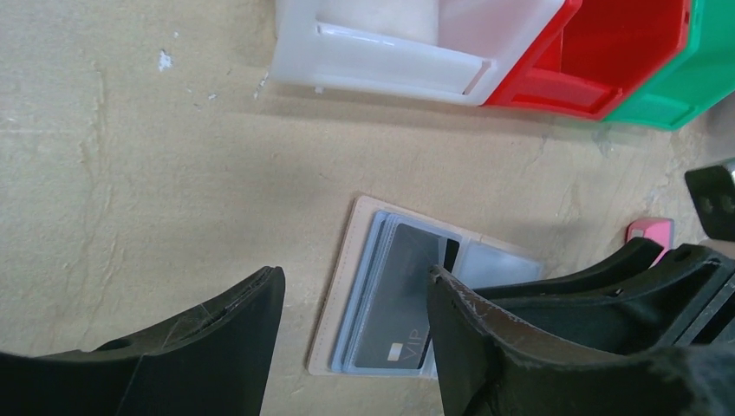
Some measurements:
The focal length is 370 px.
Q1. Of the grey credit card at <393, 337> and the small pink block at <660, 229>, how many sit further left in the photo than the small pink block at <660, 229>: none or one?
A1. one

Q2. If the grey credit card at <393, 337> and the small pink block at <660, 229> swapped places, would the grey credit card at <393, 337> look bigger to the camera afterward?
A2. no

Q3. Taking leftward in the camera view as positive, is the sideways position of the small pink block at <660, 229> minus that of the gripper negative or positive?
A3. negative

